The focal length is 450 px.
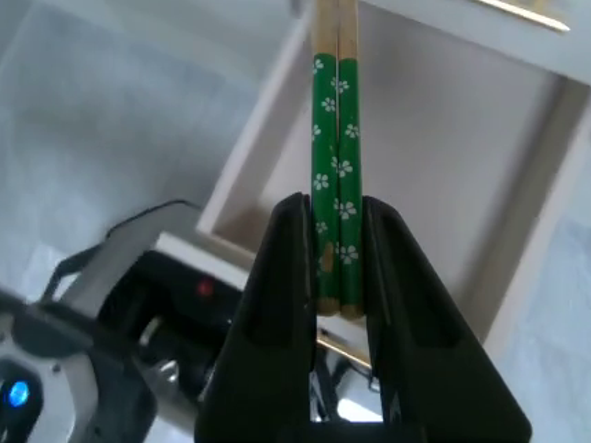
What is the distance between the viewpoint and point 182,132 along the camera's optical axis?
1142 mm

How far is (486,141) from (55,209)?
1059 mm

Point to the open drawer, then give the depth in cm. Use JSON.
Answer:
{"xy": [415, 139], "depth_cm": 65.2}

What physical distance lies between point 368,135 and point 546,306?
2.025ft

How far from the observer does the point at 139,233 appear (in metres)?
0.851

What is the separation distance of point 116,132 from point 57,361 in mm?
914

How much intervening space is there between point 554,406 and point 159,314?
840 mm

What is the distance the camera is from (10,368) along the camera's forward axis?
37.2cm

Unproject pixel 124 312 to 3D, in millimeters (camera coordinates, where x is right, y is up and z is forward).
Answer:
(-315, -168, 832)

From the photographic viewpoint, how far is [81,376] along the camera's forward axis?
1.205ft

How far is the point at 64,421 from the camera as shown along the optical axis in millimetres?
357

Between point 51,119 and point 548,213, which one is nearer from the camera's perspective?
point 548,213

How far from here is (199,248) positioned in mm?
499

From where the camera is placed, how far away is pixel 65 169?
1.186m

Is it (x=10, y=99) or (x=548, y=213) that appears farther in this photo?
(x=10, y=99)

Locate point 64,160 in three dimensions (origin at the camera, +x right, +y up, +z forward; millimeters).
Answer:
(-609, 162, 1188)

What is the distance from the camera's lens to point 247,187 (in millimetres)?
582

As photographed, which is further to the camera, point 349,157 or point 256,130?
point 256,130
